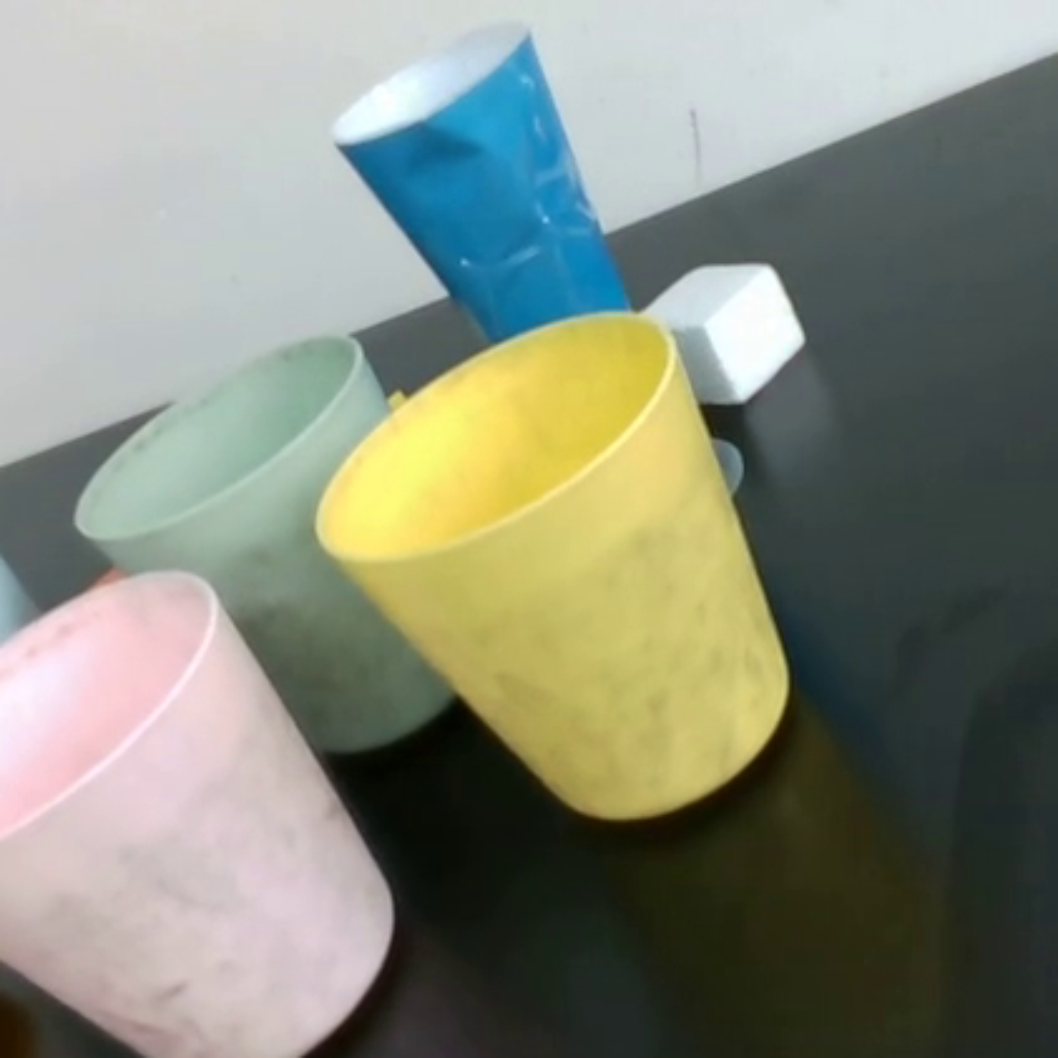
### In the real world, how wide is the yellow cup at <571, 591>? Answer in inches.
2.7

### How far does the camera sit from the yellow cup at <571, 591>? Answer in inches.
10.6

